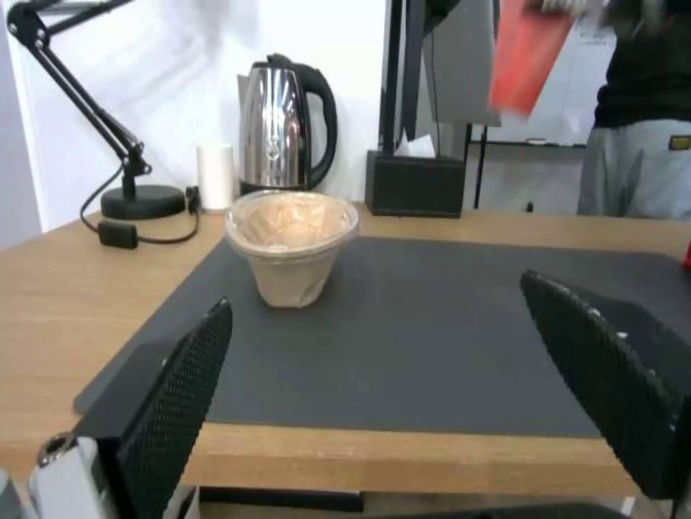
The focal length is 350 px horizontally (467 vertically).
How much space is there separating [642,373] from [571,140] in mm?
3063

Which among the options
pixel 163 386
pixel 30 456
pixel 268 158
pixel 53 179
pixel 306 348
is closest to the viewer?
pixel 163 386

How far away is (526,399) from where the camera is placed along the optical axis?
0.249 metres

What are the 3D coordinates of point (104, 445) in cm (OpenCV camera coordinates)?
(-4.3, 2.5, 6.2)

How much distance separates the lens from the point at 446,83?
188.7 cm

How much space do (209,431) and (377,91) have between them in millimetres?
722

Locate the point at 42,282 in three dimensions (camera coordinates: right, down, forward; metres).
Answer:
(-0.331, 0.017, 0.383)

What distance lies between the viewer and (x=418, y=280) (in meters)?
0.444

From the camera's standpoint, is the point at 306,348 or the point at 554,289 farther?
the point at 306,348

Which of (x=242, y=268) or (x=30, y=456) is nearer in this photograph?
(x=30, y=456)

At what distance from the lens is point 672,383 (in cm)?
6.9

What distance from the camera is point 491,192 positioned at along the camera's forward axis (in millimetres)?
2846

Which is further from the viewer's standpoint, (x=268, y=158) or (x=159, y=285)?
(x=268, y=158)

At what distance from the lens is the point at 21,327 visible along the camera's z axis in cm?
30.1

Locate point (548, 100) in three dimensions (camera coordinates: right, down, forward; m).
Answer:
(1.478, -0.876, 2.512)

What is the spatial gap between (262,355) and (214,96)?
68.2 centimetres

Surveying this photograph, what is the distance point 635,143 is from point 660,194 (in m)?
0.133

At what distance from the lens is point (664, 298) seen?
46.5cm

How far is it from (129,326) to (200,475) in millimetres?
171

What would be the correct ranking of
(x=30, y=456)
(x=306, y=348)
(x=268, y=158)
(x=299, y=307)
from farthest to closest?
(x=268, y=158), (x=299, y=307), (x=306, y=348), (x=30, y=456)

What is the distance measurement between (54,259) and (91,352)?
0.253m

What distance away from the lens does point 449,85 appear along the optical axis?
1.872 meters

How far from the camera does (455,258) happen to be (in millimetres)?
531
